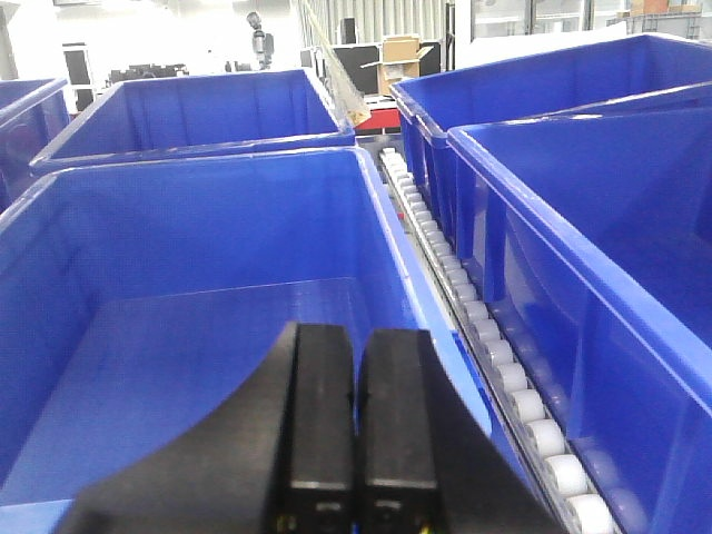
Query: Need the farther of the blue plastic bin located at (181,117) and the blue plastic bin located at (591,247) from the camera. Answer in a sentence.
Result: Of the two, the blue plastic bin located at (181,117) and the blue plastic bin located at (591,247), the farther is the blue plastic bin located at (181,117).
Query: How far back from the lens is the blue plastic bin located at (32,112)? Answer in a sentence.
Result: The blue plastic bin located at (32,112) is at a depth of 0.876 m.
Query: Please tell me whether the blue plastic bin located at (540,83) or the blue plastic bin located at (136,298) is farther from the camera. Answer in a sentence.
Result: Between the blue plastic bin located at (540,83) and the blue plastic bin located at (136,298), the one lying at greater depth is the blue plastic bin located at (540,83).
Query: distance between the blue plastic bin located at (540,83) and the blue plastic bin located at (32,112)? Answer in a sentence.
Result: In the real scene, the blue plastic bin located at (540,83) and the blue plastic bin located at (32,112) are separated by 0.838 m, point to point.
